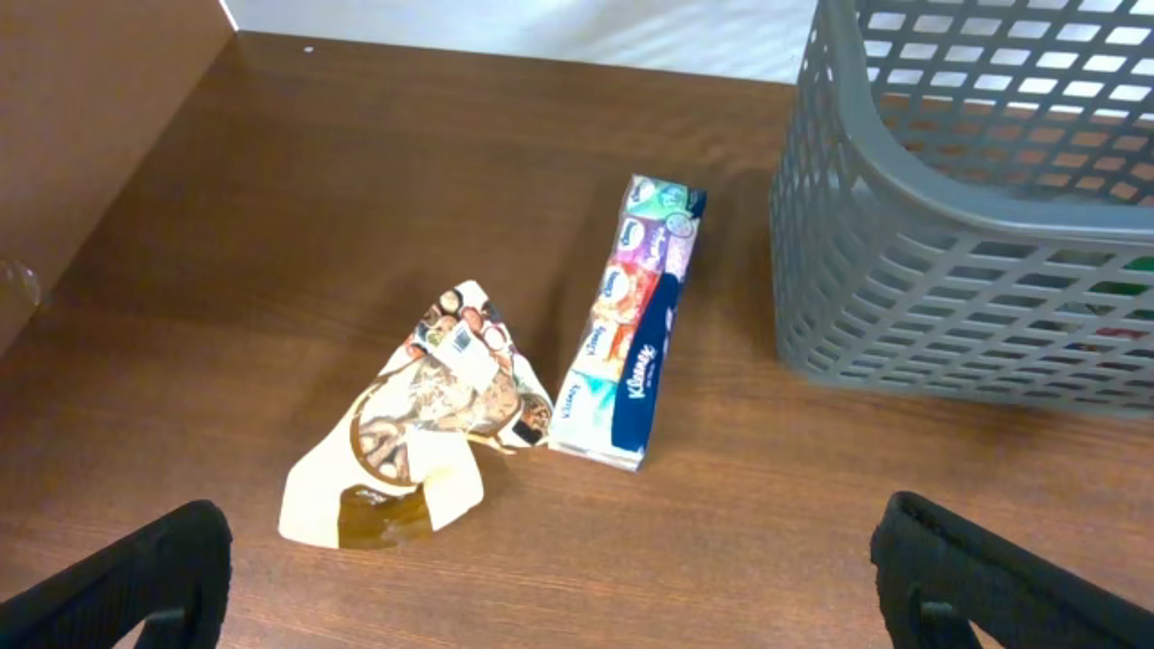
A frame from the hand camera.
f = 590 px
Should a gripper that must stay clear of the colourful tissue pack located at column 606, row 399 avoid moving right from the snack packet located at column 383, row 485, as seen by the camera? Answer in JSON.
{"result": "yes"}

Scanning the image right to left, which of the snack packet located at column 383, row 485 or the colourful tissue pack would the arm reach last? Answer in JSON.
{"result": "the snack packet"}

